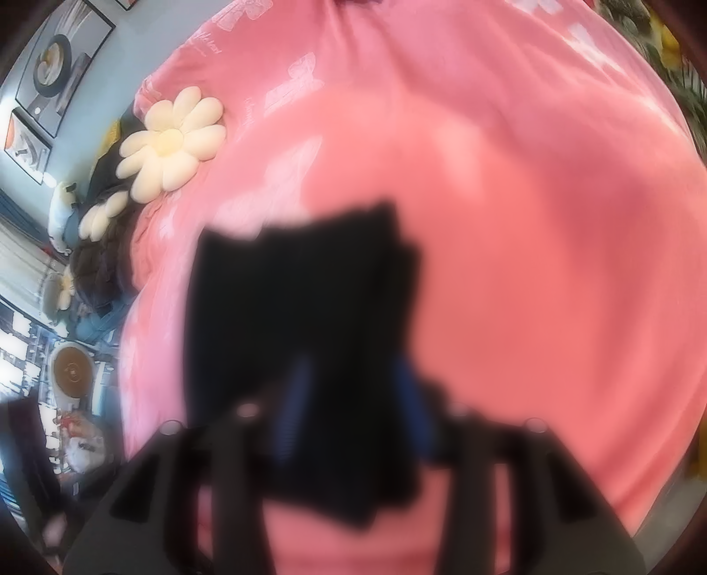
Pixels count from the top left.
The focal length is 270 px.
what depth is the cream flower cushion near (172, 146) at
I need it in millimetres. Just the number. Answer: 776
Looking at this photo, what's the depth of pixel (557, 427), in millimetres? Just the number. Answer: 127
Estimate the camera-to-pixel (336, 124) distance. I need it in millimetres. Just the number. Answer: 387
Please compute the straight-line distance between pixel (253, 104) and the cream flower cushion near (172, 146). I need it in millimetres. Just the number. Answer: 366
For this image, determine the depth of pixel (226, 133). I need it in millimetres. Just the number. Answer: 798
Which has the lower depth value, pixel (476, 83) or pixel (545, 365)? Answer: pixel (545, 365)
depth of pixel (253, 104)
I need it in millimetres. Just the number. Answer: 745
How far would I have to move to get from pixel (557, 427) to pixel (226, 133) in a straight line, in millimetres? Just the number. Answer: 1115
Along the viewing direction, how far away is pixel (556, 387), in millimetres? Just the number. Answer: 140
